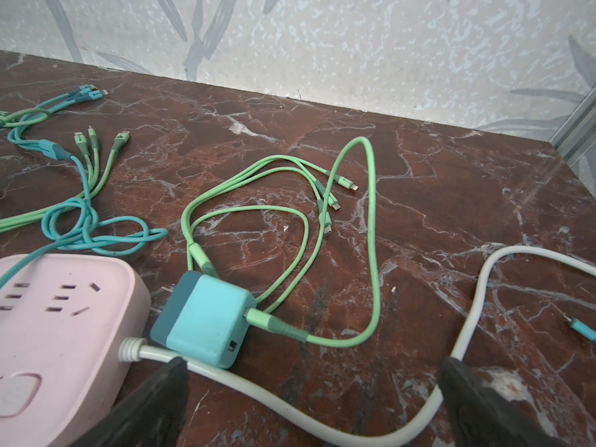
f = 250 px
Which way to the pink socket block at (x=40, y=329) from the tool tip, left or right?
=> left
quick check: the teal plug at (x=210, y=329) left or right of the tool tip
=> left
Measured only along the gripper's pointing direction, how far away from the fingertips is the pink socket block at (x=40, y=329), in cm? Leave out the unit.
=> 3.4
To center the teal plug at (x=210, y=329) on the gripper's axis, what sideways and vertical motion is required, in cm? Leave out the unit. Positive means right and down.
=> -5.4, 2.3
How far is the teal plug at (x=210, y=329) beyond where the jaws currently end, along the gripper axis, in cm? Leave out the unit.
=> 3.9
